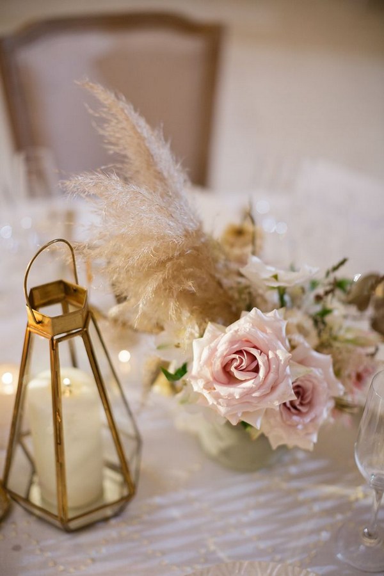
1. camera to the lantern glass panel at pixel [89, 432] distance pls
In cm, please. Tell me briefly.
Roughly 65.2 centimeters from the viewpoint.
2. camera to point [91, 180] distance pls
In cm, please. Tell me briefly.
Roughly 58.4 centimeters from the viewpoint.
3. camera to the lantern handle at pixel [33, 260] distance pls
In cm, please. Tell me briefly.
Roughly 54.5 centimeters from the viewpoint.
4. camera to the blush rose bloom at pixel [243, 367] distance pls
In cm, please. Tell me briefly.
Roughly 56.8 centimeters from the viewpoint.
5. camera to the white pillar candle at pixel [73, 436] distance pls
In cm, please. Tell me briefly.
Roughly 64.0 centimeters from the viewpoint.
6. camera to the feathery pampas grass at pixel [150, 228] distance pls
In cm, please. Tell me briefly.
Roughly 57.5 centimeters from the viewpoint.
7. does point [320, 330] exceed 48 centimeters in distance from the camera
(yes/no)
Yes.
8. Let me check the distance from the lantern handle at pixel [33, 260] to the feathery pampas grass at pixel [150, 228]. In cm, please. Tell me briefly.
Best guess: 10.0 centimeters.
